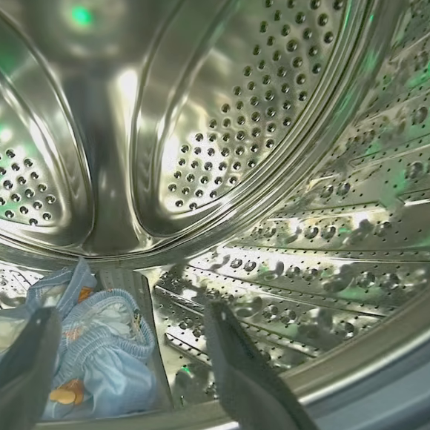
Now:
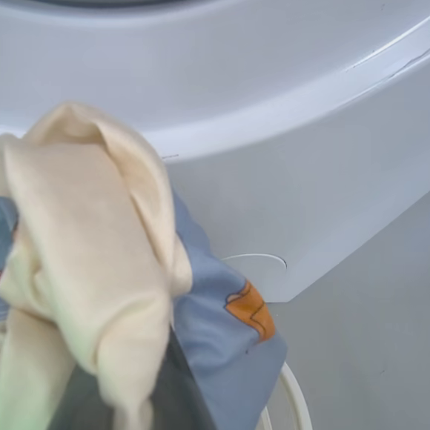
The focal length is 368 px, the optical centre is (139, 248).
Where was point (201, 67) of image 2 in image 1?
out of view
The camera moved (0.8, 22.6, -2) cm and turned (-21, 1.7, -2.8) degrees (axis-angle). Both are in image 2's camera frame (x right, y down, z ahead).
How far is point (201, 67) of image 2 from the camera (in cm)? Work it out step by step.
Same point in image 1: out of view, so can't triangulate
Depth by eye: about 19.0 cm
